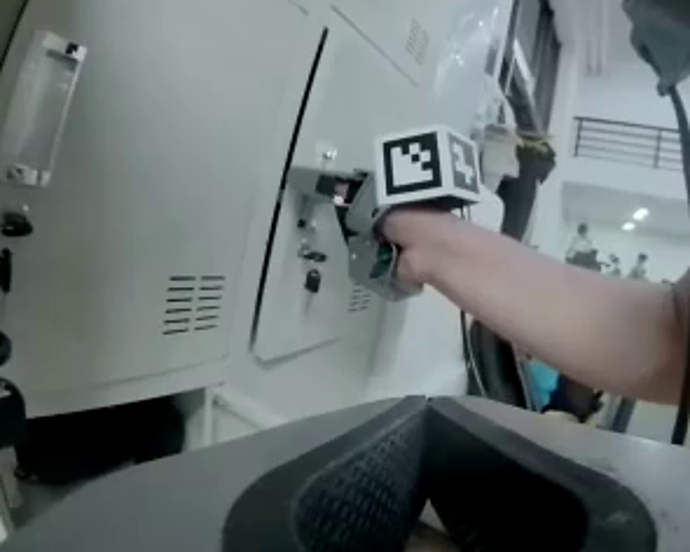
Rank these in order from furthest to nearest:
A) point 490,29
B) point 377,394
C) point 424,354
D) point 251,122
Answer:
1. point 490,29
2. point 424,354
3. point 377,394
4. point 251,122

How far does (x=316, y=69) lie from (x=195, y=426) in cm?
50.7

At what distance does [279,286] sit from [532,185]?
1419 millimetres

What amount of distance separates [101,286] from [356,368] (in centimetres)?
46.0

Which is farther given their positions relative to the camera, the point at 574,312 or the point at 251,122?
the point at 251,122

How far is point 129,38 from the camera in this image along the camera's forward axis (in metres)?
0.24

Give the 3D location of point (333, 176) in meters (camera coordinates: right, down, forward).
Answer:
(-0.014, -0.100, 0.354)

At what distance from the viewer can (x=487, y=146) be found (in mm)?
1336

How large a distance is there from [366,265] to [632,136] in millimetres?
6185

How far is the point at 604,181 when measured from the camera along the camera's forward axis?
14.660ft

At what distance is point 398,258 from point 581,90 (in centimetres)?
635.8

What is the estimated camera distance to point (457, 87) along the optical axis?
31.08 inches

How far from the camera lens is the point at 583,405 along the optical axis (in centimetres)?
103.7

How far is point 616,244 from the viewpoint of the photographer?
448.5 centimetres

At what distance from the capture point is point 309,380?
1.853 feet

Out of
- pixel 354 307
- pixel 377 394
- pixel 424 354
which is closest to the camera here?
pixel 354 307

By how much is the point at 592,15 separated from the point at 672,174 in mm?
2748

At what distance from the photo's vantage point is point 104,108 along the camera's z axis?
24.8 cm

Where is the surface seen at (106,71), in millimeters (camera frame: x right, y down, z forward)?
(-197, -153, 237)

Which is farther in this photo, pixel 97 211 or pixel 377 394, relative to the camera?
pixel 377 394

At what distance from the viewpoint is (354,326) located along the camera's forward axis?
0.61 m

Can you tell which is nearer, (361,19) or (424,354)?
(361,19)

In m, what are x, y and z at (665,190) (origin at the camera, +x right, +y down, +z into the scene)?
(4.812, -1.183, 3.919)
